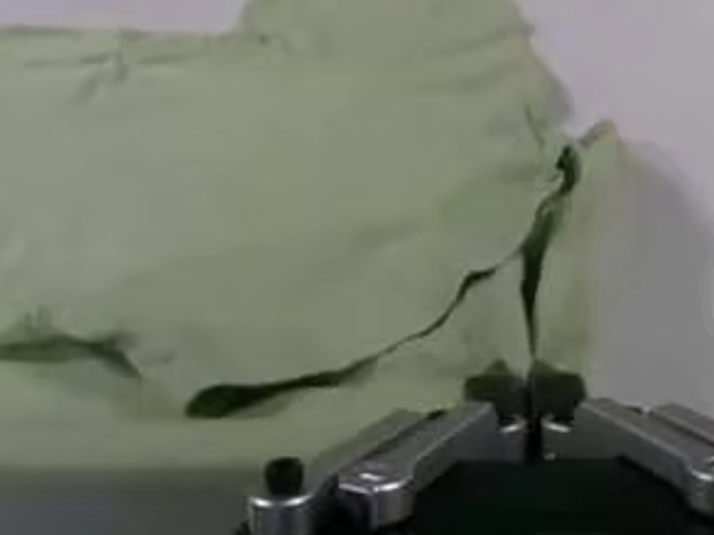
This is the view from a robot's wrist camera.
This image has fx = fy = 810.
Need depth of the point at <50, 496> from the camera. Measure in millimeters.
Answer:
295 millimeters.
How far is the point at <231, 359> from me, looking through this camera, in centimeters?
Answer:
31.1 centimeters.
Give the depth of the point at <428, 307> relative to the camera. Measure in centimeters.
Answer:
31.2 centimeters.
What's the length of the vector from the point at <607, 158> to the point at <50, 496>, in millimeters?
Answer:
259 millimeters.
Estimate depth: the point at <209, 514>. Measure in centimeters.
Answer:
28.8 centimeters.
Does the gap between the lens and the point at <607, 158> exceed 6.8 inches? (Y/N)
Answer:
Y.
